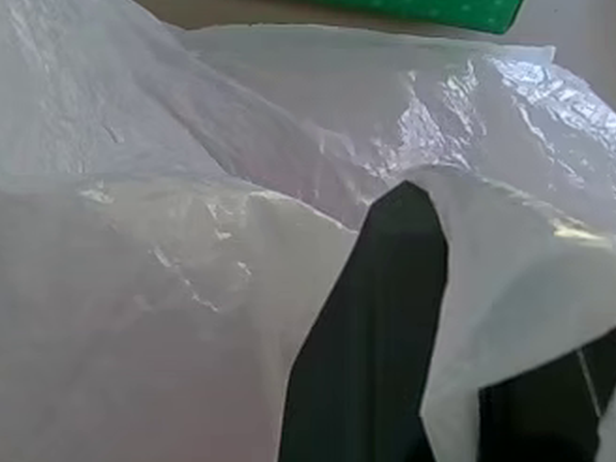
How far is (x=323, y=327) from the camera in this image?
0.074 m

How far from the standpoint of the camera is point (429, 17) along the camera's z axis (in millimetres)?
284

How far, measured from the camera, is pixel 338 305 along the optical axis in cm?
7.3

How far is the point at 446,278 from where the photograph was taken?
71 millimetres

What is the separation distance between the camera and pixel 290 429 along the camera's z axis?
69mm

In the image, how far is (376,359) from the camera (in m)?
0.064
